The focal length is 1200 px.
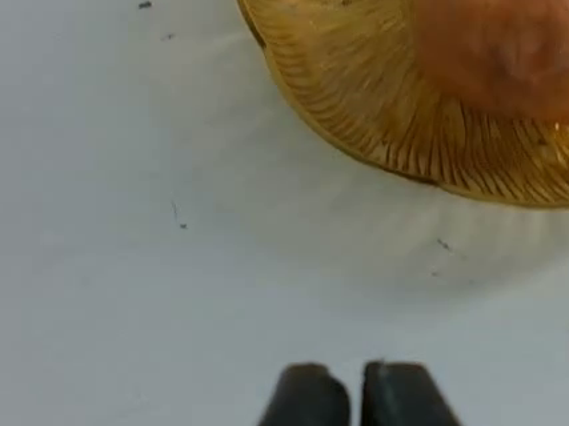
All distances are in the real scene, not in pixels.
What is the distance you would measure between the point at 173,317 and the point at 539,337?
14.2cm

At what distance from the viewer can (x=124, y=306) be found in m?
0.48

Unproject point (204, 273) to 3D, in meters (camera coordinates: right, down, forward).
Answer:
(-0.032, 0.024, 0.483)

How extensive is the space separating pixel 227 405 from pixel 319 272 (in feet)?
0.21

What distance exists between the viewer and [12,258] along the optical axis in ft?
1.61

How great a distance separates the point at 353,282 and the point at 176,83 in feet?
0.39

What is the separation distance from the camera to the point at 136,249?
489 millimetres

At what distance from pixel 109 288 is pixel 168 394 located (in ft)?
0.17

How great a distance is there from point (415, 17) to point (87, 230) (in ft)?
0.52

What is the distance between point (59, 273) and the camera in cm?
48.8

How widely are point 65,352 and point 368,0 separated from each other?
0.641ft

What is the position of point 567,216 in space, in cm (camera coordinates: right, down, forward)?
(11.3, 0.1, 47.8)

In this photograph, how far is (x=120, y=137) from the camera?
1.674ft

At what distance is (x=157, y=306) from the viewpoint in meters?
0.48

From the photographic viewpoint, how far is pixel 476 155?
1.585 feet

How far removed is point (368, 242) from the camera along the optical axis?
18.97 inches

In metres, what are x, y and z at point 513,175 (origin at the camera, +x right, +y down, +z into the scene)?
(0.091, -0.015, 0.475)

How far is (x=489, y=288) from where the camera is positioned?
0.47 metres
